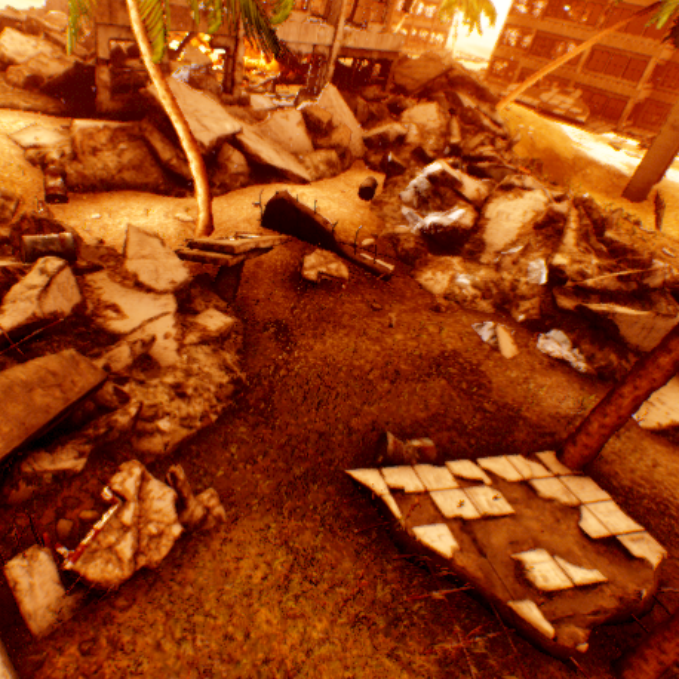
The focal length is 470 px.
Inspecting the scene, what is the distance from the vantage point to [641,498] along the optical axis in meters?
8.36

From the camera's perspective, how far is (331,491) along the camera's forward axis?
24.5ft

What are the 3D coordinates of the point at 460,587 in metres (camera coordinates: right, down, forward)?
(1.44, 2.97, 6.19)

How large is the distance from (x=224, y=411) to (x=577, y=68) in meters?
45.4

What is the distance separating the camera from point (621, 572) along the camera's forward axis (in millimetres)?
6567

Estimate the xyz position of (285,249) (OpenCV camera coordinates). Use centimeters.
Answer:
(-136, -227, 1155)

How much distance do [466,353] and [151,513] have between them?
7.17 metres

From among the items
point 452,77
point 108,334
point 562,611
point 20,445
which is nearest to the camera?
point 20,445

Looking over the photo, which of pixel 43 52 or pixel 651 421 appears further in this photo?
pixel 43 52

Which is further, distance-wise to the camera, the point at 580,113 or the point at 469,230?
the point at 580,113

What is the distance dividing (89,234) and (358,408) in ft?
25.4

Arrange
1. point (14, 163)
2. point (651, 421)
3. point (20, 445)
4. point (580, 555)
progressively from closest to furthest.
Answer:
point (20, 445) → point (580, 555) → point (651, 421) → point (14, 163)

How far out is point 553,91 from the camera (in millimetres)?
39802

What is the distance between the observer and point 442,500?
7.11m

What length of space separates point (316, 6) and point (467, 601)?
59060 mm

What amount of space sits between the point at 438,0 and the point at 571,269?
64.6 metres

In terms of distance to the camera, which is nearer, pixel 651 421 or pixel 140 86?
pixel 651 421

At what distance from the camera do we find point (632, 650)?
594cm

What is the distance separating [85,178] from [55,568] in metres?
10.8

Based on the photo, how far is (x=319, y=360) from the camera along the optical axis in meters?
9.40

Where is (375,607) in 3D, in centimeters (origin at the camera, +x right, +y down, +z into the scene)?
(39, 305, 584)

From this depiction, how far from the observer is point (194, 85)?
14938 mm

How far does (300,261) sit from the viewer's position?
1140cm
